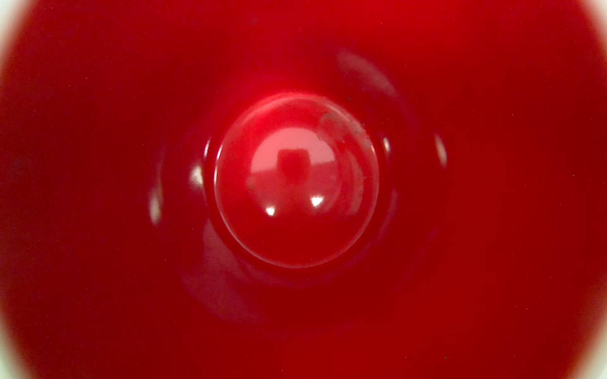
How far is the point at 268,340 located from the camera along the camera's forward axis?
0.209 feet

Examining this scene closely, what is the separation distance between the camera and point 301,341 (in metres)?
0.071

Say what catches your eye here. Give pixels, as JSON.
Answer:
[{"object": "red cup", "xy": [296, 183]}]
